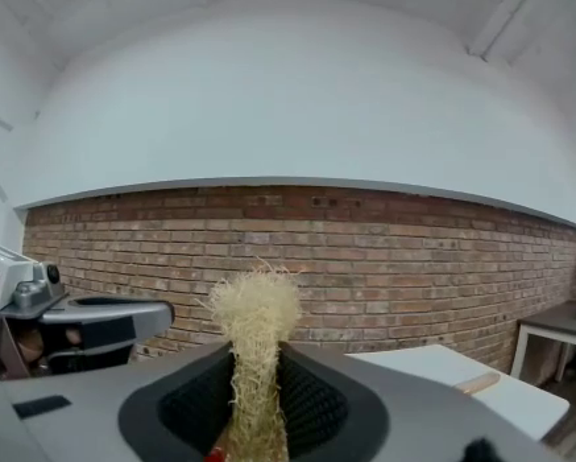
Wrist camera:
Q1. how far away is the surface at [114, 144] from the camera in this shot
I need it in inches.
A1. About 31.3 inches

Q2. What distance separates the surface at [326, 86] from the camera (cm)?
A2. About 88.4 centimetres

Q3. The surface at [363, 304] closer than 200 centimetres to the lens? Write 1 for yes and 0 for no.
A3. 1

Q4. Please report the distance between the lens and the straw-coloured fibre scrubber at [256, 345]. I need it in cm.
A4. About 8.7 centimetres

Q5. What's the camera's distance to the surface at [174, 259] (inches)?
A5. About 33.2 inches

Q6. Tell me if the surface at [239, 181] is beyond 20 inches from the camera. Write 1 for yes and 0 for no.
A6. 1

